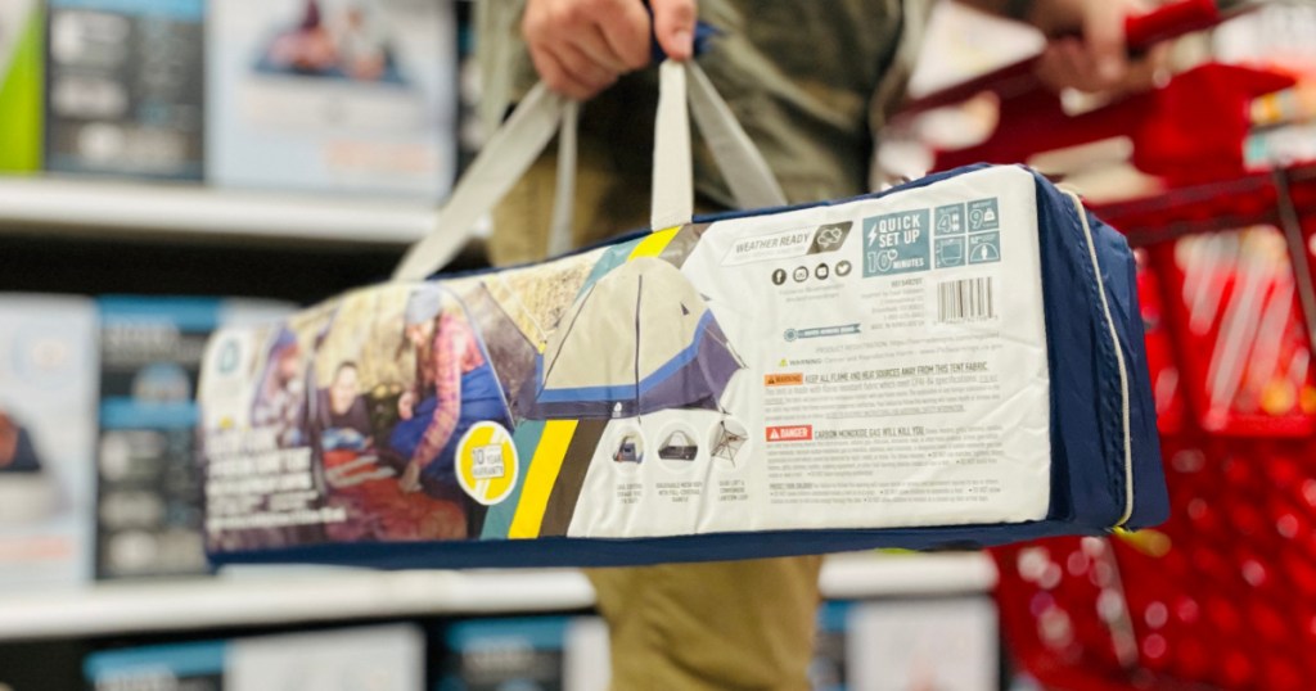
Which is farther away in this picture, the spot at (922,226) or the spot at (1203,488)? the spot at (1203,488)
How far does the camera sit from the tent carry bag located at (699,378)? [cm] 112.6 cm
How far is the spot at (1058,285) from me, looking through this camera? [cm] 102.9 cm
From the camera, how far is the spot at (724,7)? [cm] 133.9 cm
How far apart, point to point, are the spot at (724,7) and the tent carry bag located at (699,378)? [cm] 35.1 cm
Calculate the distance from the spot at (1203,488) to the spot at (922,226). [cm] 66.7 cm
